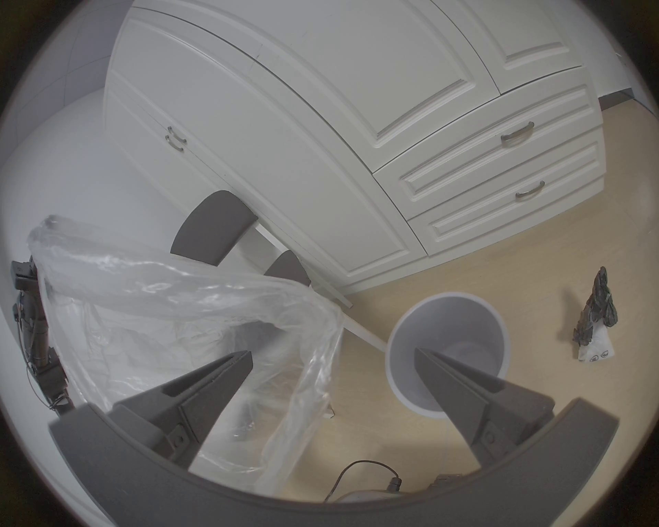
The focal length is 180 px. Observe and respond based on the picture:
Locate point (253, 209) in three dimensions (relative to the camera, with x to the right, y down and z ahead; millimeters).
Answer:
(-292, -210, 641)

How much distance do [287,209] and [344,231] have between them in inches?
8.48

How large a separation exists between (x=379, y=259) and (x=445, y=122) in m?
0.506

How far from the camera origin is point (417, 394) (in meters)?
0.289

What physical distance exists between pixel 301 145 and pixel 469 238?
23.86 inches

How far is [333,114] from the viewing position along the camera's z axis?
356 mm

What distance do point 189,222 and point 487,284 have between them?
3.436 ft

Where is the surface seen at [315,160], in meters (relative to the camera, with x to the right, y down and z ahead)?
(-0.040, -0.291, 0.458)

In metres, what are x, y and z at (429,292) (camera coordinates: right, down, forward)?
(0.371, 0.105, 0.604)

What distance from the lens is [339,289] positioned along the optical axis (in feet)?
2.984

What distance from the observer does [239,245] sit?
2.726 feet

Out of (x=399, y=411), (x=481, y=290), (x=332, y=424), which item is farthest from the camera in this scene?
(x=332, y=424)

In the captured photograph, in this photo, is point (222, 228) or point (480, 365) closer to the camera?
point (480, 365)

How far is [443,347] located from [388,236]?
1.275 feet

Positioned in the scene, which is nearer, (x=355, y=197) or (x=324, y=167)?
(x=324, y=167)

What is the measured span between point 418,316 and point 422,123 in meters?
0.445

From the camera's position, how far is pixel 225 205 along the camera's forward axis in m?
0.567

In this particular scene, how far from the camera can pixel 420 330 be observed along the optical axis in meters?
0.374

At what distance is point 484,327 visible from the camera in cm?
27.6

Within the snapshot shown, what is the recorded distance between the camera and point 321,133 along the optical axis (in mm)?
398

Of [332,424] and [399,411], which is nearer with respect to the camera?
[399,411]

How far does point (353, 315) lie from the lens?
0.829m

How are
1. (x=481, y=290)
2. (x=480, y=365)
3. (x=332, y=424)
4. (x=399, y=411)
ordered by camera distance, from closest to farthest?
(x=480, y=365) < (x=399, y=411) < (x=481, y=290) < (x=332, y=424)
